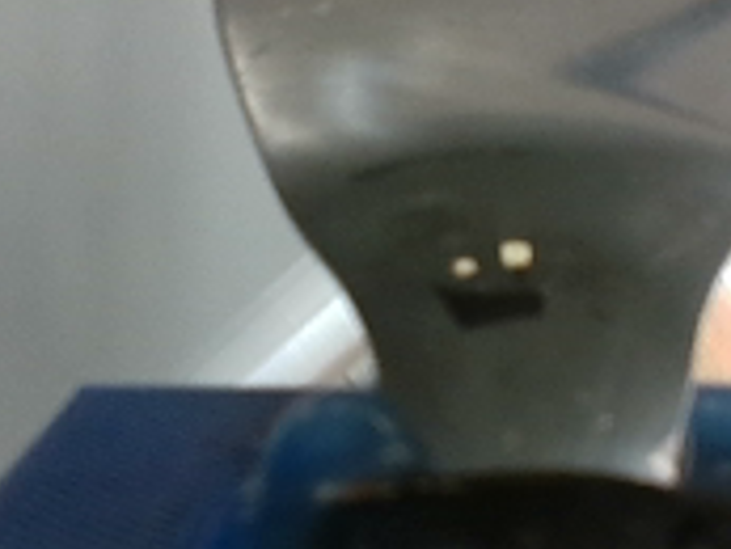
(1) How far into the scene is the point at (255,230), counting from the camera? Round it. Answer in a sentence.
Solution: The point at (255,230) has a depth from the camera of 22 centimeters.
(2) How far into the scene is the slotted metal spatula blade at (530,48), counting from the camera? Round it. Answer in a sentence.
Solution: The slotted metal spatula blade at (530,48) has a depth from the camera of 9 centimeters.
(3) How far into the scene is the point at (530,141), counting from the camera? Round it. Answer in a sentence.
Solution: The point at (530,141) has a depth from the camera of 9 centimeters.
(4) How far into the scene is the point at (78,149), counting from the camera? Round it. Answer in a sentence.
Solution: The point at (78,149) has a depth from the camera of 22 centimeters.
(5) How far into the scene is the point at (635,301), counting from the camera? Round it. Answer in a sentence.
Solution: The point at (635,301) has a depth from the camera of 9 centimeters.
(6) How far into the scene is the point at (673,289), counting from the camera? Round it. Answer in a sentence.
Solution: The point at (673,289) has a depth from the camera of 9 centimeters.
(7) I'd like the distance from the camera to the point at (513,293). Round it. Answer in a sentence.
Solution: From where the picture was taken, the point at (513,293) is about 9 centimeters away.
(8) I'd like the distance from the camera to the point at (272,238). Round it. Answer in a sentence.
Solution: Seen from the camera, the point at (272,238) lies at a depth of 22 centimeters.
